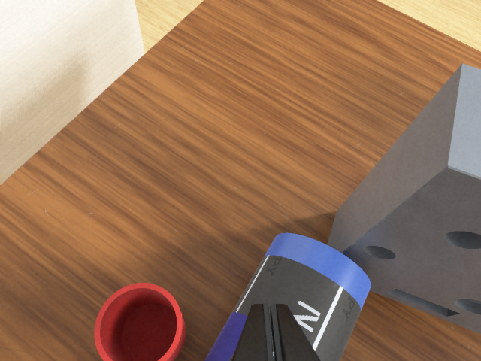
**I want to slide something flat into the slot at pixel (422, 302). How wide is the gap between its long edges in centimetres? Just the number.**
1.5

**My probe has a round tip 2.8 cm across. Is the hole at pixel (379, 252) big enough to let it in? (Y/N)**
N

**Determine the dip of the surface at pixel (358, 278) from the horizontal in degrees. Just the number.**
35

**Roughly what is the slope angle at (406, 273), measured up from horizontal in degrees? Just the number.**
90

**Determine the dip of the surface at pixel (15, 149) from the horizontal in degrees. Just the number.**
90

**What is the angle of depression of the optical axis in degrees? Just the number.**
64

